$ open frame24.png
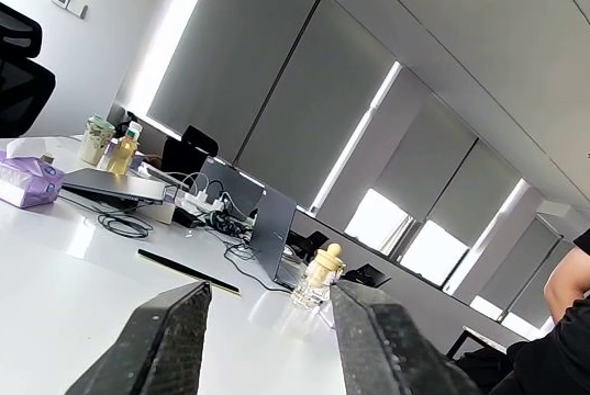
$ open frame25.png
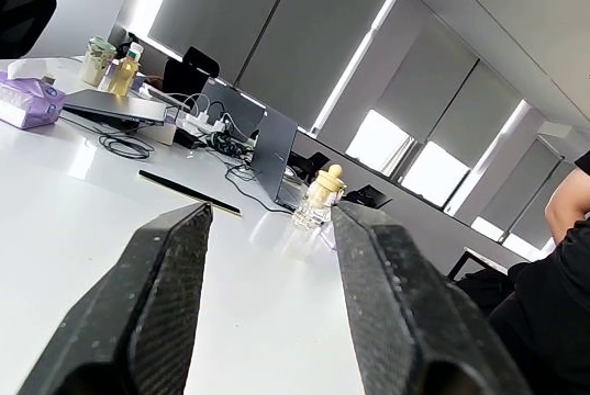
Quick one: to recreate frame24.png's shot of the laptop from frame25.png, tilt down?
No.
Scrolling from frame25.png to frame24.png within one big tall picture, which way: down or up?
Up.
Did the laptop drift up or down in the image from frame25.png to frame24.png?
Down.
